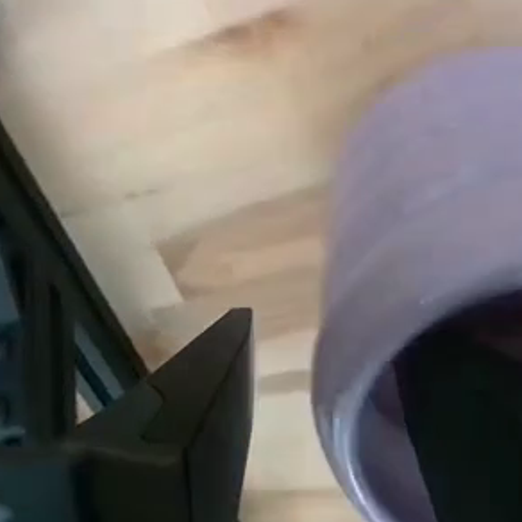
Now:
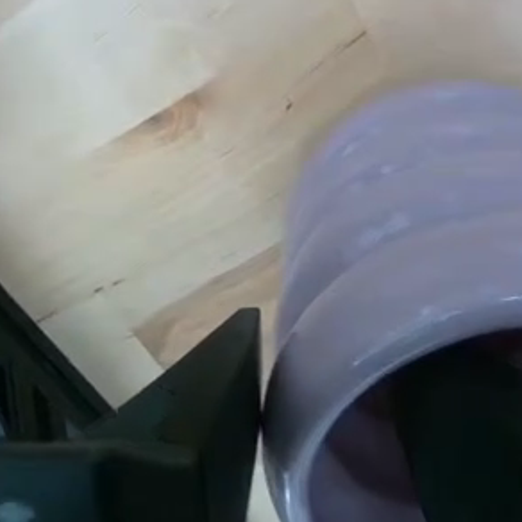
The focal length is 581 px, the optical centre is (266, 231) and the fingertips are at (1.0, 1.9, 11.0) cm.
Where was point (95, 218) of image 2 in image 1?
[144, 122]
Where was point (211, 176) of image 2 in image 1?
[276, 99]
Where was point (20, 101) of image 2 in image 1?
out of view
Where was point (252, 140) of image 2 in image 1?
[325, 71]
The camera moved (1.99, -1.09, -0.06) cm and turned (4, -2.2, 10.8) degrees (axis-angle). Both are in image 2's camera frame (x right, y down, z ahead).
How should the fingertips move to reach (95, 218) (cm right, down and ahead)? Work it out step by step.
Same point in image 1: (144, 122)
Lens distortion: small
With the camera's turn undone = (144, 122) rotated by (-4, 2.2, -10.8) degrees = (154, 186)
Parallax in x = 154 − 95 = 59 px
Pixels from centre = 154 − 266 = -112 px
Depth = (focal length × move right − pixels from centre × move ahead) ÷ parallax = (581 × 1.99 − (-112) × (-0.06)) ÷ 59 = (1156.19 − 6.72) ÷ 59 = 1149.47 ÷ 59 = 19.5 cm
Right of the camera = (x − centre x) × depth ÷ focal length = (95 − 266) × 19.5 ÷ 581 = -5.7 cm
Down from the camera = (y − centre y) × depth ÷ focal length = (218 − 231) × 19.5 ÷ 581 = -0.4 cm
Offset = (right, down, depth) − fingertips = (-5.7, -0.4, 19.5) − (1.0, 1.9, 11.0) = (-6.7, -2.3, 8.5) cm
Would the fingertips close on that exact spot? no
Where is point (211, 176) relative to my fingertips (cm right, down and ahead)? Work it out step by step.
Same point in image 1: (276, 99)
Lens distortion: small
With the camera's turn undone = (276, 99) rotated by (-4, 2.2, -10.8) degrees = (277, 139)
Parallax in x = 277 − 211 = 66 px
Pixels from centre = 277 − 266 = 11 px
Depth = (focal length × move right − pixels from centre × move ahead) ÷ parallax = (581 × 1.99 − 11 × (-0.06)) ÷ 66 = (1156.19 − (-0.66)) ÷ 66 = 1156.85 ÷ 66 = 17.5 cm
Right of the camera = (x − centre x) × depth ÷ focal length = (211 − 266) × 17.5 ÷ 581 = -1.7 cm
Down from the camera = (y − centre y) × depth ÷ focal length = (176 − 231) × 17.5 ÷ 581 = -1.7 cm
Offset = (right, down, depth) − fingertips = (-1.7, -1.7, 17.5) − (1.0, 1.9, 11.0) = (-2.7, -3.6, 6.5) cm
Would the fingertips close on that exact spot? no
